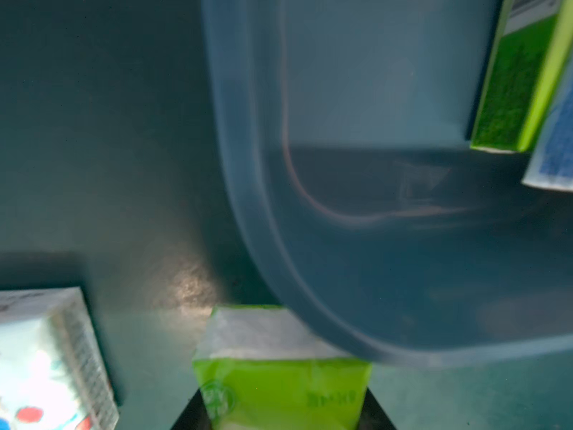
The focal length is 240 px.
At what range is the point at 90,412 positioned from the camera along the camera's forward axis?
0.101 m

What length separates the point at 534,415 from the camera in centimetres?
18.4

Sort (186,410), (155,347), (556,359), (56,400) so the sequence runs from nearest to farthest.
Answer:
(186,410) → (56,400) → (155,347) → (556,359)

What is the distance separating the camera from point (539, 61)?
76mm

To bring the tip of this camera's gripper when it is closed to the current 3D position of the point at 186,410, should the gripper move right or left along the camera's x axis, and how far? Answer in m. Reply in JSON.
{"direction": "left", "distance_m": 0.030}

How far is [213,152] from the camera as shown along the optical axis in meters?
0.095

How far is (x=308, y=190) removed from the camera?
3.99 inches

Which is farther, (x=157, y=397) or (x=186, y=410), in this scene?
(x=157, y=397)

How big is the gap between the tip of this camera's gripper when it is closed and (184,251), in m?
0.062

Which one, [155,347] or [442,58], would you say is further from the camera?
[155,347]

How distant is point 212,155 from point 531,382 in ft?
0.861

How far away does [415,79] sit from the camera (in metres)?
0.095

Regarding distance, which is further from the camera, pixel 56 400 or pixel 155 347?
pixel 155 347

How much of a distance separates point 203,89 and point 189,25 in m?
0.017

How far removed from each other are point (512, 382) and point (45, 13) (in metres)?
0.306

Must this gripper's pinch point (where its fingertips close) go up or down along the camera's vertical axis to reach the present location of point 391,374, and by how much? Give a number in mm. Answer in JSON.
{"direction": "down", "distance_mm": 39}

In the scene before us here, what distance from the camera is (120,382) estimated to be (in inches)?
4.71

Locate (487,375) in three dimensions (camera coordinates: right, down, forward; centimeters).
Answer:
(14.0, 10.5, 16.0)

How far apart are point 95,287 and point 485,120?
0.566ft

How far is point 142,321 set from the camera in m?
0.112

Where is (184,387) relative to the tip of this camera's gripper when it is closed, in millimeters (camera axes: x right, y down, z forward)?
(-56, 32, 35)

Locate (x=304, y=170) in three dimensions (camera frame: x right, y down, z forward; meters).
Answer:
(0.007, -0.016, 0.098)

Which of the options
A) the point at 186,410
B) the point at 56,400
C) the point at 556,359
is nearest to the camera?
the point at 186,410

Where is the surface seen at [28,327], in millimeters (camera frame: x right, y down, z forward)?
(-90, 37, 82)

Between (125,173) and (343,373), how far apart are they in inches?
3.90

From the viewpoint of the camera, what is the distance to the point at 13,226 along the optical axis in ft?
0.303

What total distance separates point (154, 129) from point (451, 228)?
0.430ft
